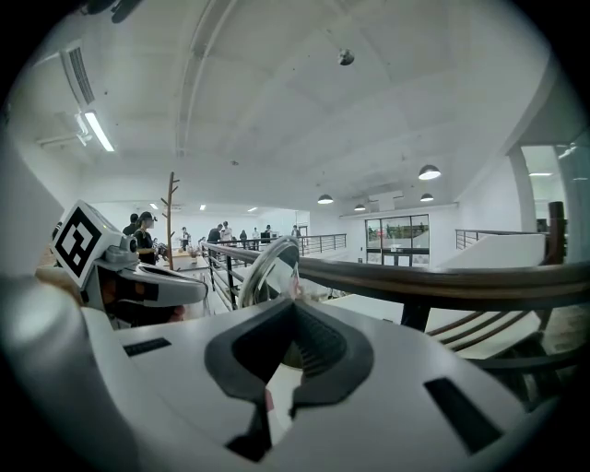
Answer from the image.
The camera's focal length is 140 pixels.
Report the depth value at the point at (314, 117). Approximately 241 cm.
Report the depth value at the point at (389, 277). Approximately 27 cm.
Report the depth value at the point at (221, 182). Approximately 397 cm.
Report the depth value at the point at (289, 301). Approximately 10 cm.
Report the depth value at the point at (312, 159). Approximately 379 cm.
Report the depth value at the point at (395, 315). Approximately 141 cm.
